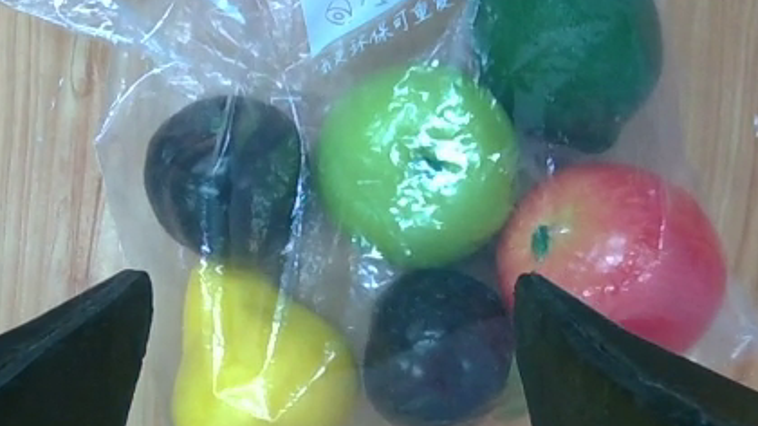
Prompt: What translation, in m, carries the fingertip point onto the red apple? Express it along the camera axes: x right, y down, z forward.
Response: (0.092, -0.009, 0.088)

